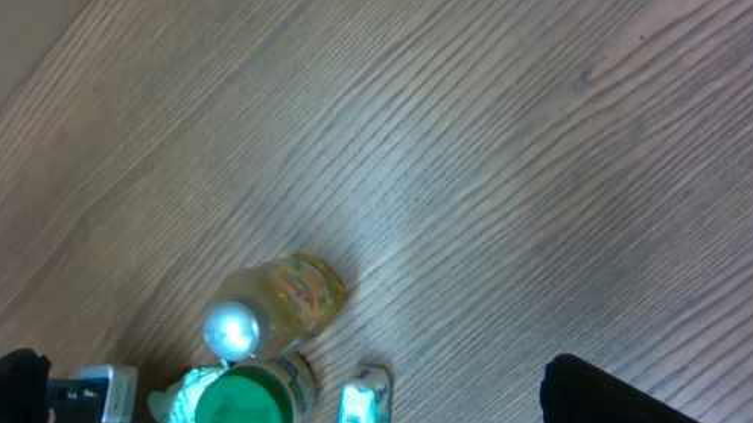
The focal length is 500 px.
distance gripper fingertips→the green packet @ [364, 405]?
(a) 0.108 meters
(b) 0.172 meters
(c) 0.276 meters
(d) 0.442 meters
c
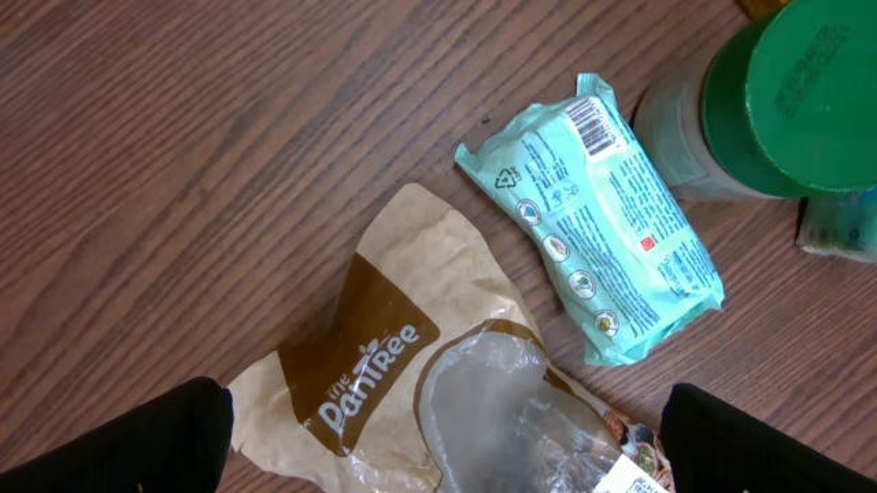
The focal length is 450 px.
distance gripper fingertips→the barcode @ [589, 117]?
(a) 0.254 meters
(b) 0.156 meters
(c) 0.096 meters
b
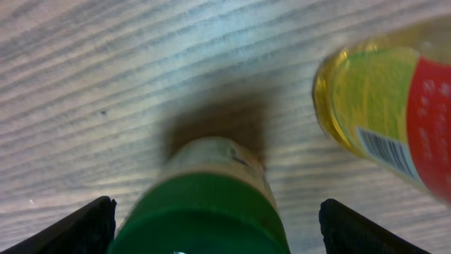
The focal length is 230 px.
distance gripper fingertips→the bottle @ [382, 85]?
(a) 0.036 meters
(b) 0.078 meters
b
